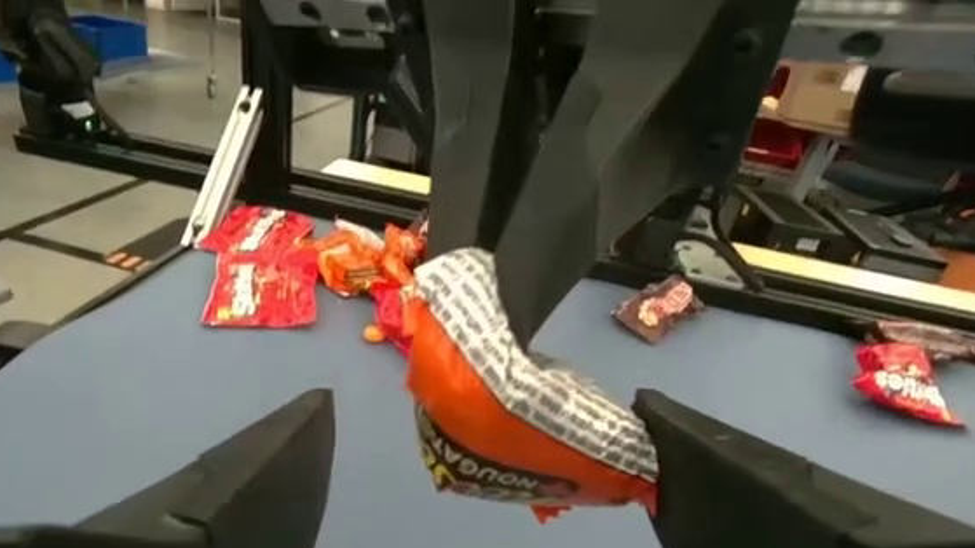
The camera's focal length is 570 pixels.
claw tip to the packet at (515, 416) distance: 3 cm
